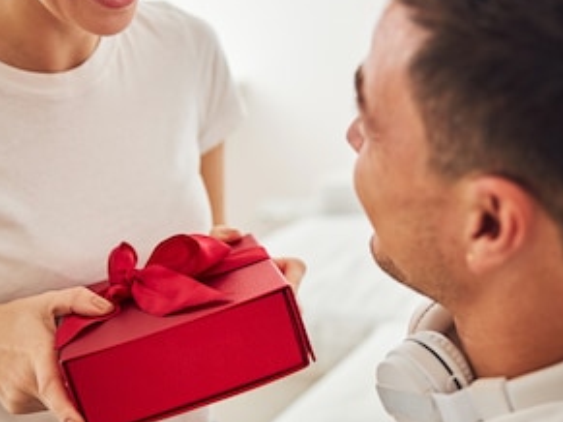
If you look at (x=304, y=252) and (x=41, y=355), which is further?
(x=304, y=252)

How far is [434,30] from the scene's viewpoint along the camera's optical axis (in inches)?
34.0

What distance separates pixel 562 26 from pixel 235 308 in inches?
18.9

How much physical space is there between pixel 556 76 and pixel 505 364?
0.95 feet

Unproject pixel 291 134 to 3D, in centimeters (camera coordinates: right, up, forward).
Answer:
(5, 37, 520)

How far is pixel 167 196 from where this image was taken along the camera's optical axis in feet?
4.73

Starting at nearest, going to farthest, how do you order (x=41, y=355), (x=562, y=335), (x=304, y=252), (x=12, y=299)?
(x=562, y=335) → (x=41, y=355) → (x=12, y=299) → (x=304, y=252)

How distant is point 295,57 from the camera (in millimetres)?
5115

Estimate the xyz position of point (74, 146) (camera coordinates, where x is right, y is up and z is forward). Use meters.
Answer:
(-0.27, 0.08, 1.38)

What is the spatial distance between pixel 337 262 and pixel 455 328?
6.43 ft

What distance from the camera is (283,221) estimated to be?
4773mm

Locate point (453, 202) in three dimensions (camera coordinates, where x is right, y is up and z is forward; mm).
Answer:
(148, 7, 906)

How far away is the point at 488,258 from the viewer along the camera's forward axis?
34.4 inches

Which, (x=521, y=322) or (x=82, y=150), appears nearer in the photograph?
(x=521, y=322)

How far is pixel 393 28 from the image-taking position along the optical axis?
3.02 ft

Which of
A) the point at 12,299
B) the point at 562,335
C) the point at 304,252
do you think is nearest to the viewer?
the point at 562,335

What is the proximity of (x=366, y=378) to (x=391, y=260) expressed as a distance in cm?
123

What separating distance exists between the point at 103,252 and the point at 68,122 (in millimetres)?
172

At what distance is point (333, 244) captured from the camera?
127 inches

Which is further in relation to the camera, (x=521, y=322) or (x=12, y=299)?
(x=12, y=299)

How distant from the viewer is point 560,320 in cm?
91

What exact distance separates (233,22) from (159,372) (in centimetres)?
428

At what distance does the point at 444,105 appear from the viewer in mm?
871
